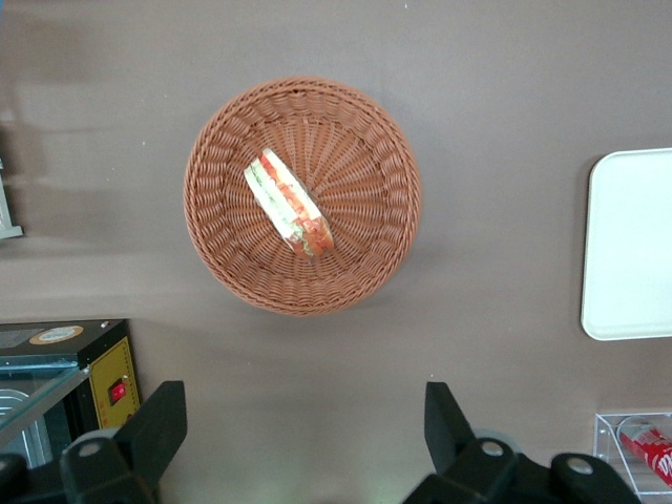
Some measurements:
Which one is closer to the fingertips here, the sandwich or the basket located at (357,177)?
The sandwich is the nearer one.

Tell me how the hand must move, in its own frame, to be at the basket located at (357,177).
It's 0.039 m to the right, 0.093 m up and 0.394 m forward in the gripper's frame.

